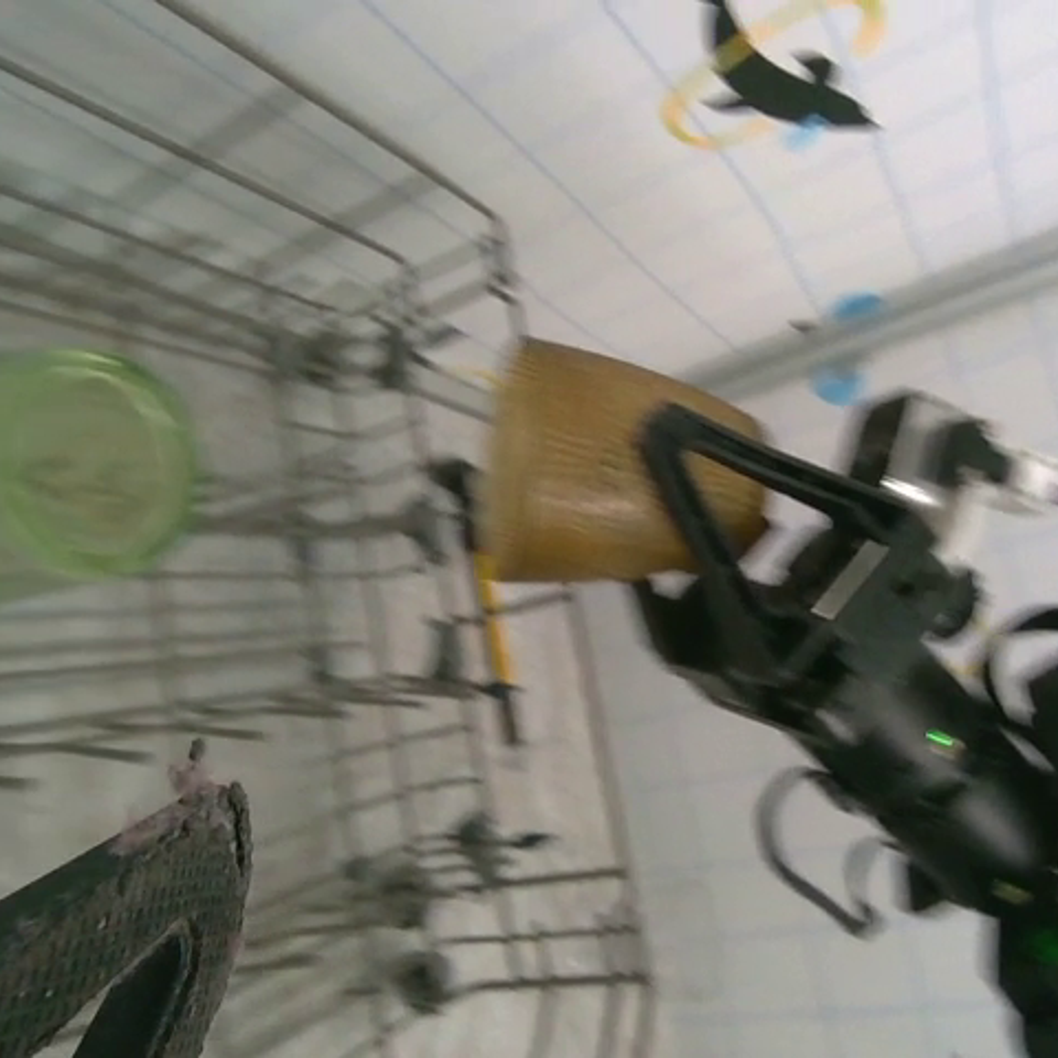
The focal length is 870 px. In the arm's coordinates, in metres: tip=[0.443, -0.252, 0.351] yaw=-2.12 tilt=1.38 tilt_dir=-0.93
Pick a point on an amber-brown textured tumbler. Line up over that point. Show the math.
Amber-brown textured tumbler: at (587, 472)
Spot straight below the gripper: left of the picture
Offset right in the picture ≈ 0.063 m
Offset up in the picture ≈ 0.127 m
Picture right, in the arm's axes = (cos(yaw), sin(yaw)) = (cos(-2.12), sin(-2.12)) = (-0.522, -0.853)
Picture up, in the arm's axes = (-sin(yaw), cos(yaw)) = (0.853, -0.522)
Move = offset right × picture right + offset up × picture up = 0.063 × (-0.522, -0.853) + 0.127 × (0.853, -0.522) = (0.075, -0.120) m
Goal = tip + move = (0.443, -0.252) + (0.075, -0.120) = (0.518, -0.372) m
Distance to move = √(0.075² + (-0.120)²) = 0.142 m
Lined up already (within 0.02 m)? 0.142 ≥ 0.02, so no
